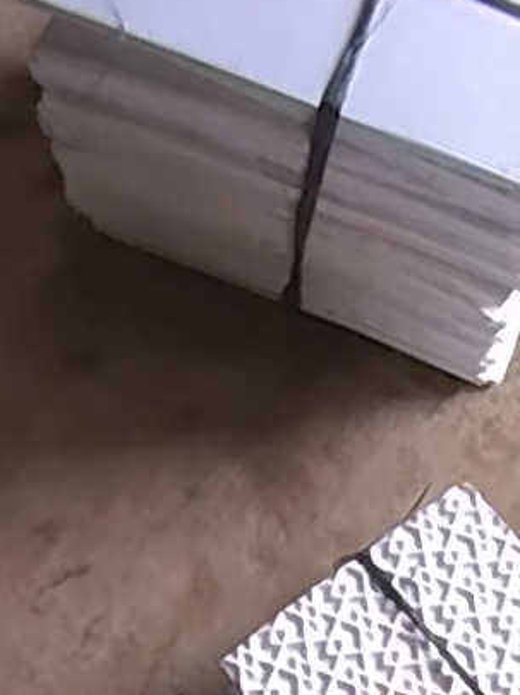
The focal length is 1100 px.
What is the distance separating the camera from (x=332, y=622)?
0.456 m

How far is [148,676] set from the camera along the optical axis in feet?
1.922

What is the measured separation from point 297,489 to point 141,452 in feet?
0.305

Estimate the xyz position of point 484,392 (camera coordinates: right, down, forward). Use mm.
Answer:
(138, 27, 669)

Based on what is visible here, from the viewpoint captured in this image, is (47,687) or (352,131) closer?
(352,131)

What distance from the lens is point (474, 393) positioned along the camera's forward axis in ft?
2.194

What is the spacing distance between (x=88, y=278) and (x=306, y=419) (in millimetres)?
161

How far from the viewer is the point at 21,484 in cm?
62.4

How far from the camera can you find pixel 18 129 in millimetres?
741

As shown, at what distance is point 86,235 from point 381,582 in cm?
33.1

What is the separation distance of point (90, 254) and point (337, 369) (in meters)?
0.171

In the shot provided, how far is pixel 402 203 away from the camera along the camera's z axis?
53.5 cm

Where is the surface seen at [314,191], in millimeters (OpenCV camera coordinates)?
(27, -77, 552)

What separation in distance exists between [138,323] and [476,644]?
0.304 m

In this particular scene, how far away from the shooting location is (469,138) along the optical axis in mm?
507

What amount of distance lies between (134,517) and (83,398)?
77 mm

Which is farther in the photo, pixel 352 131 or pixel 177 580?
pixel 177 580

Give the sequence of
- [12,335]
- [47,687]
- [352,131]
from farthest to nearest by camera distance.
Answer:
1. [12,335]
2. [47,687]
3. [352,131]

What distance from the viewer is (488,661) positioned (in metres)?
0.450

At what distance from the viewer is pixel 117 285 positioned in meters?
0.682

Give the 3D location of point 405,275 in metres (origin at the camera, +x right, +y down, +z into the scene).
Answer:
(0.076, -0.037, 0.571)

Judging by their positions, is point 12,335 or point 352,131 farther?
point 12,335

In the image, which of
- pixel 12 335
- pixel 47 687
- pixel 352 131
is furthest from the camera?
pixel 12 335
